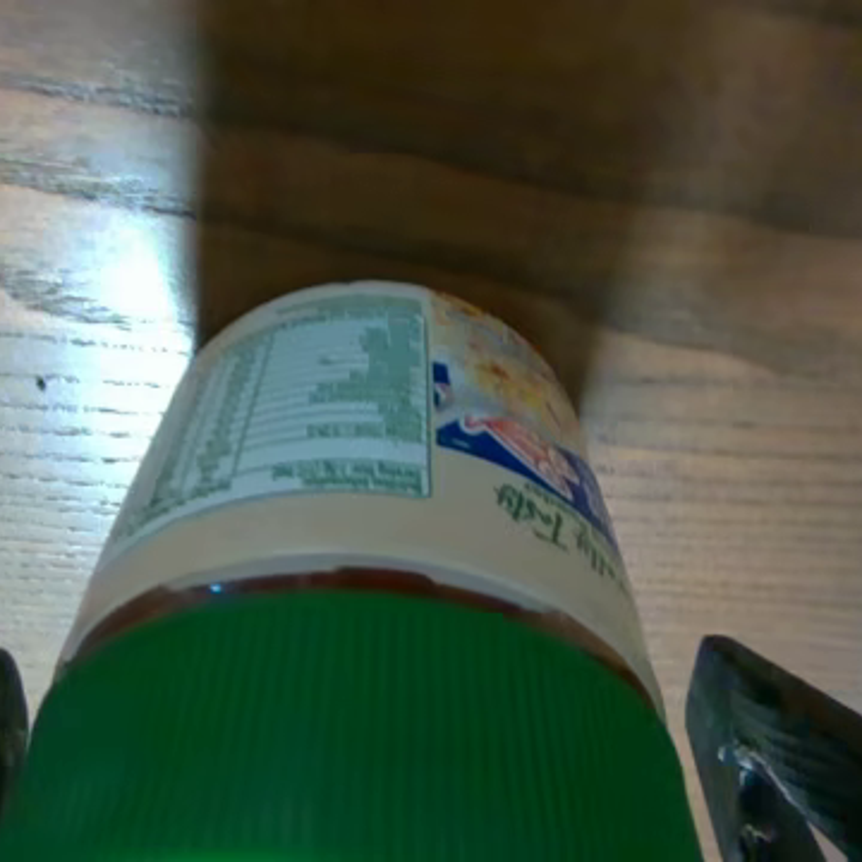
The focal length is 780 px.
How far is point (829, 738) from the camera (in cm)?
6.7
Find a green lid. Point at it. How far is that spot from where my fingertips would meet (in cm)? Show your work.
Where the fingertips would meet: at (341, 712), depth ≈ 9.5 cm
Green lid: at (326, 721), depth ≈ 5.7 cm
Forward = object depth - fingertip depth = 5.7 - 9.5 = -3.8 cm
Right of the fingertips ≈ -0.1 cm
Down from the fingertips ≈ -1.3 cm
Total distance = √(forward² + right² + down²) = √((-3.8)² + (-0.1)² + (-1.3)²) = 4.0 cm
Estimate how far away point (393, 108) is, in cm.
10.1
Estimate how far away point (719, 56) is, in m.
0.095
